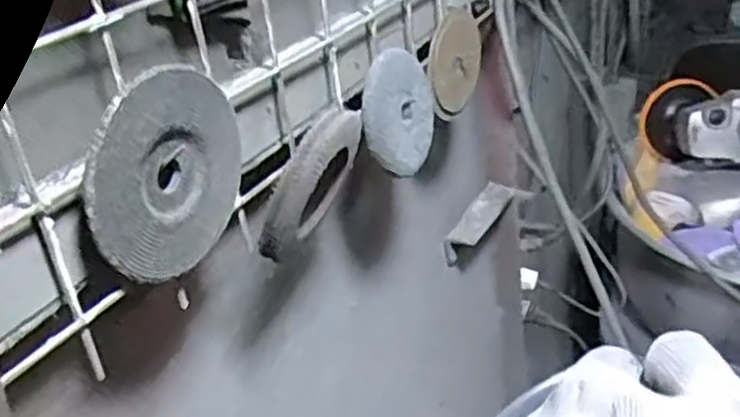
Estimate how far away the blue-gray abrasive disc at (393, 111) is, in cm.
51.9
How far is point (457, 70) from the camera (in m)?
0.597
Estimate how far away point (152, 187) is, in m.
0.341
